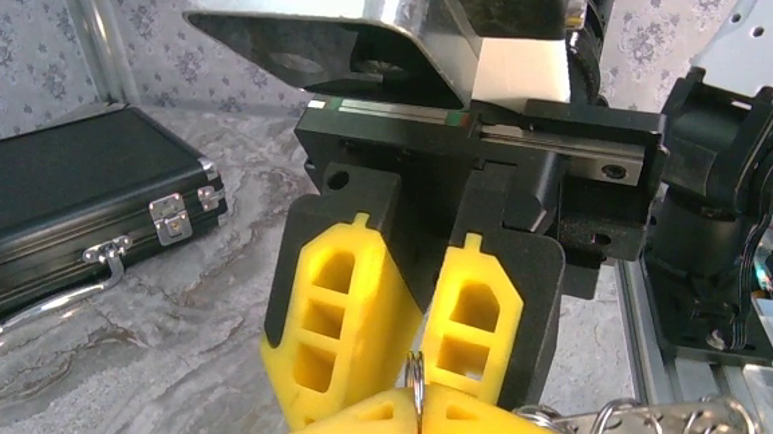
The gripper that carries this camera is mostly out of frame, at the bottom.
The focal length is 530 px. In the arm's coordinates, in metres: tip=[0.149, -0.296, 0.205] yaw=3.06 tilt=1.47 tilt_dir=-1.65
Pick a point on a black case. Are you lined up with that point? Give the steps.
Black case: at (73, 186)
Going straight down, the gripper lands: below the picture
Gap right in the picture ≈ -0.272 m
Gap up in the picture ≈ 0.301 m
Picture right, in the arm's axes = (cos(yaw), sin(yaw)) = (cos(3.06), sin(3.06)) = (-0.997, 0.082)
Picture up, in the arm's axes = (-sin(yaw), cos(yaw)) = (-0.082, -0.997)
Move = gap right × picture right + gap up × picture up = -0.272 × (-0.997, 0.082) + 0.301 × (-0.082, -0.997) = (0.247, -0.322) m
Goal = tip + move = (0.149, -0.296) + (0.247, -0.322) = (0.396, -0.618) m
Distance to move = √(0.247² + (-0.322)²) = 0.406 m
Lined up (within 0.02 m)? 0.406 ≥ 0.02, so no
